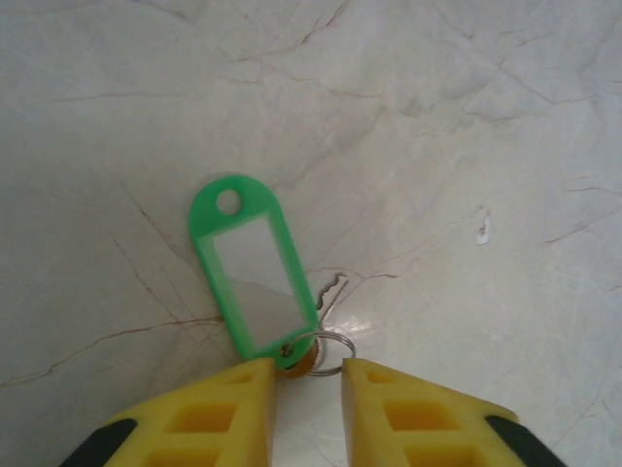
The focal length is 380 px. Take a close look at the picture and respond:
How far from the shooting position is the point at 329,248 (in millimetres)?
101

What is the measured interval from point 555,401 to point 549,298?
4.4 centimetres

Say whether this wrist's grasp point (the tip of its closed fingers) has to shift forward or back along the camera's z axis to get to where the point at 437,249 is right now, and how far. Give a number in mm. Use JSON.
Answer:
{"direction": "forward", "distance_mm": 24}

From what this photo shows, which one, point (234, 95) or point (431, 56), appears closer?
point (234, 95)

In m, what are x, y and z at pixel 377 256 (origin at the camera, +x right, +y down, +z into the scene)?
(0.020, 0.006, 0.108)

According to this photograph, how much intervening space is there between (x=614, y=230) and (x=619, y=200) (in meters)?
0.012

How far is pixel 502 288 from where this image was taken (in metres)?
0.132

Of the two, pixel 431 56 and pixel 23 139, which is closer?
pixel 23 139

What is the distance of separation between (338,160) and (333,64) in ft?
0.079

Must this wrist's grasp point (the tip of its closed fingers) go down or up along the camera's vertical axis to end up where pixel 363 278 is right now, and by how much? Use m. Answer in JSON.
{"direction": "up", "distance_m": 0.023}

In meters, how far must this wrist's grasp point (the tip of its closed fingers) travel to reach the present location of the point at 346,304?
0.023

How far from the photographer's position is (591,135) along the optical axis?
5.71 inches

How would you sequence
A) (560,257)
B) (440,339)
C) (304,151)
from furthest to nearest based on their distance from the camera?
(560,257), (440,339), (304,151)

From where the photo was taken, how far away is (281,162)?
0.093 meters

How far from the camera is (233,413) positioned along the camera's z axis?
0.224 feet

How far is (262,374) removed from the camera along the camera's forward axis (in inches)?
3.15

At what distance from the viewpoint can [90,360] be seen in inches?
3.12

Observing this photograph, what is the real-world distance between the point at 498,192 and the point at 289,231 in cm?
7.6

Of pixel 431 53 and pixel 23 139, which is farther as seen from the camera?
pixel 431 53

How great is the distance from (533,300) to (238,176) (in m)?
0.118

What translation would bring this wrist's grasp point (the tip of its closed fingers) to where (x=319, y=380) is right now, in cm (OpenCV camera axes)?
(0.3, 0.4, 1.1)

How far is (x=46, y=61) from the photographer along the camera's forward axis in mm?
71

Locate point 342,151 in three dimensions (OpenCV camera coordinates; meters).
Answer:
(0.010, -0.022, 0.100)

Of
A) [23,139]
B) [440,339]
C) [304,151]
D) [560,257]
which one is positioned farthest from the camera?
[560,257]

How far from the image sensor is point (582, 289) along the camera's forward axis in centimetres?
15.2

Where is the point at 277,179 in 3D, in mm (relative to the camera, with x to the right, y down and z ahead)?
(-7, -13, 93)

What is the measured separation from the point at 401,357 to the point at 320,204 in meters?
0.054
